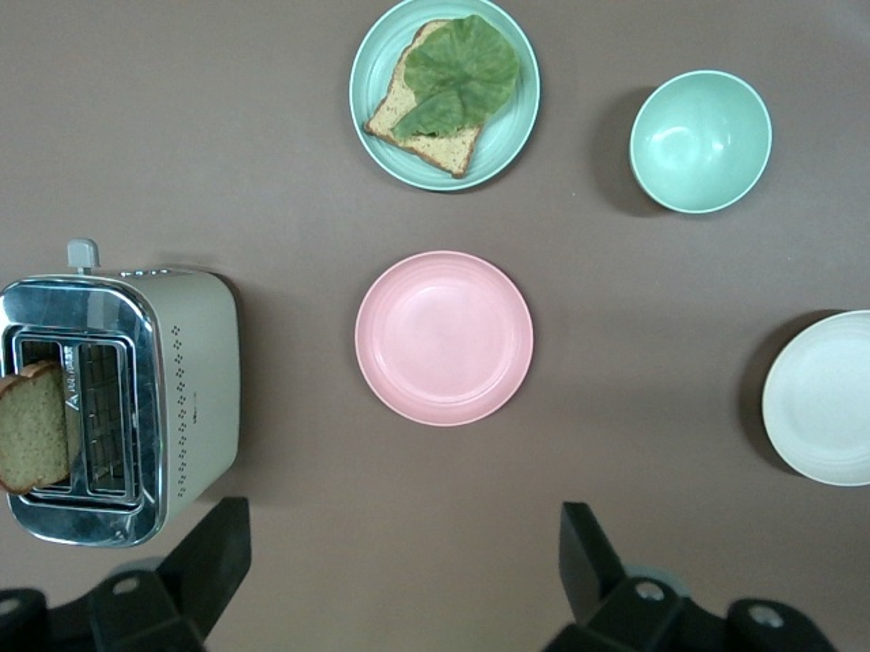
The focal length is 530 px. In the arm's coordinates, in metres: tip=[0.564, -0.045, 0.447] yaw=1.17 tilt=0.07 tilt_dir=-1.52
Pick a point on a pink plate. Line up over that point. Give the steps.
Pink plate: pixel (442, 322)
Spot straight below the gripper: (455, 339)
Gap right in the image ≈ -0.015 m
Gap up in the image ≈ 0.020 m
Image right, in the arm's axes = (cos(yaw), sin(yaw)) = (cos(1.17), sin(1.17)) = (0.390, 0.921)
Image up, in the arm's axes = (-sin(yaw), cos(yaw)) = (-0.921, 0.390)
Move = gap right × image right + gap up × image up = -0.015 × (0.390, 0.921) + 0.020 × (-0.921, 0.390) = (-0.024, -0.006) m
New position = tip + move = (0.564, -0.045) + (-0.024, -0.006) = (0.540, -0.051) m
Length of the move = √((-0.024)² + (-0.006)²) = 0.025 m
Already lined up (within 0.02 m)? 0.025 ≥ 0.02, so no
